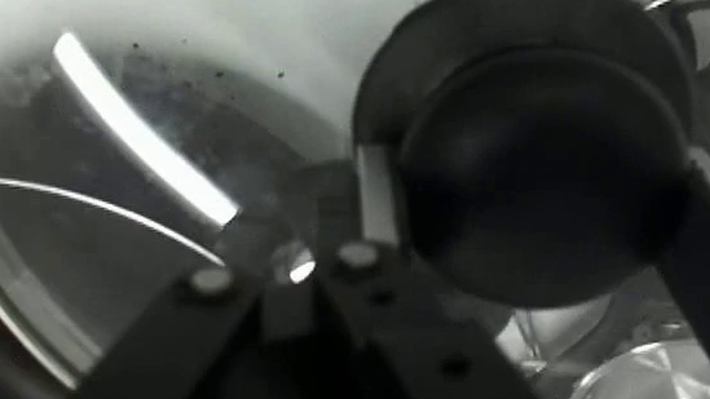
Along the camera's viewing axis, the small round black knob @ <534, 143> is 0.150 m out.
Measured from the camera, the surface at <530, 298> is 0.163 m away.
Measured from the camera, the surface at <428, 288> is 0.121 m away.
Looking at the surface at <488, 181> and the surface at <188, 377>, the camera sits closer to the surface at <188, 377>.
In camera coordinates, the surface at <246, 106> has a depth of 0.392 m.
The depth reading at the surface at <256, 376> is 0.116 m.
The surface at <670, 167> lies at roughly 0.153 m from the camera.
